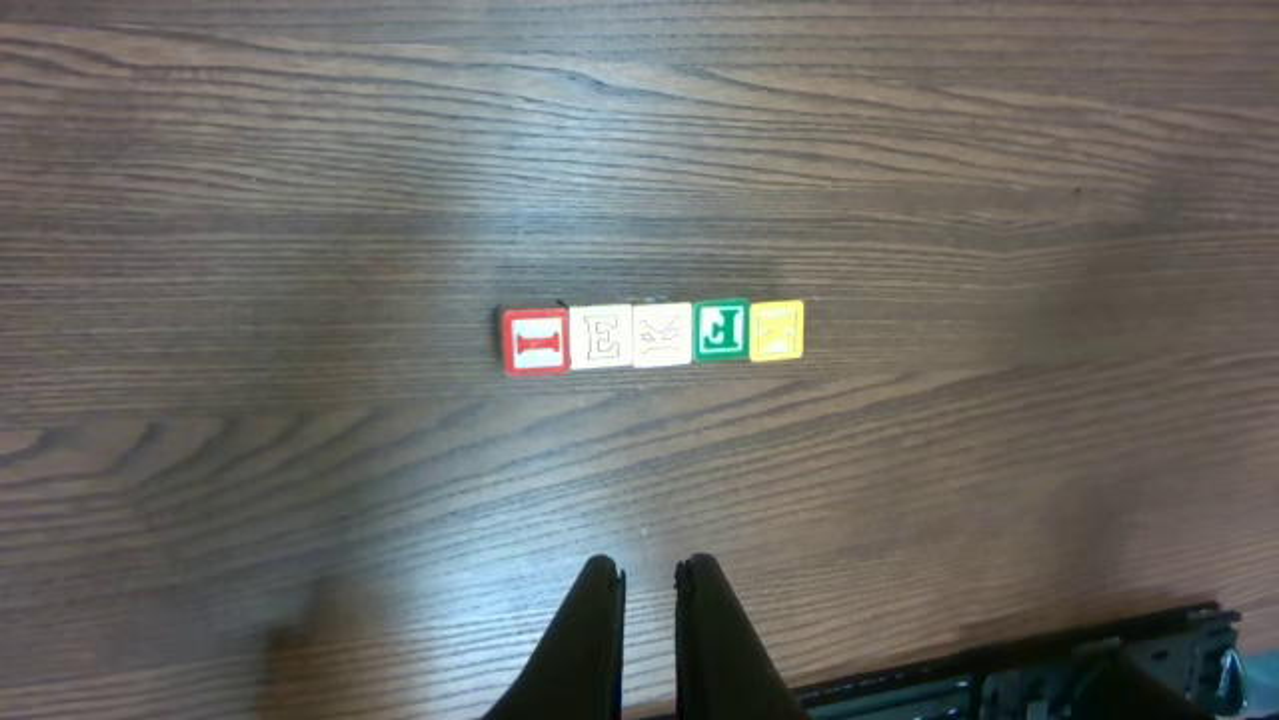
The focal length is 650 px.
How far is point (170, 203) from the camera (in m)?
0.271
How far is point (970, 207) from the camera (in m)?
0.380
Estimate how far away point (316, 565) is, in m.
0.319
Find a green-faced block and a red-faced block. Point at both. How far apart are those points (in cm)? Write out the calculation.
Green-faced block: pixel (722, 317), depth ≈ 31.9 cm
Red-faced block: pixel (534, 329), depth ≈ 29.5 cm
Offset across the image ≈ 8.8 cm
Depth offset = 31.9 - 29.5 = 2.4 cm
Distance = sqrt(offset across the image^2 + depth offset^2) = sqrt(8.8^2 + 2.4^2) = 9.1 cm
